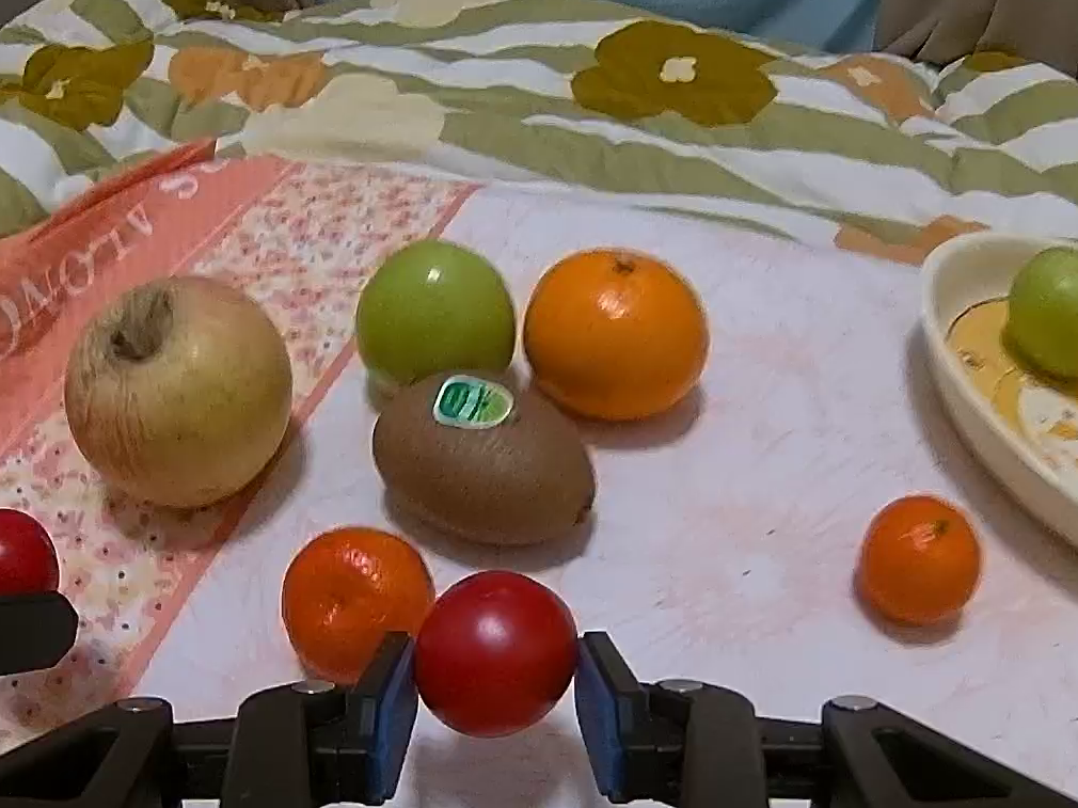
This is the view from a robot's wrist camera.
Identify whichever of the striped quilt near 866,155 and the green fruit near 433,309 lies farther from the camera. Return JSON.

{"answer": "striped quilt"}

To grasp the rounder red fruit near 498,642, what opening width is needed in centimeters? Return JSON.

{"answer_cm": 2.7}

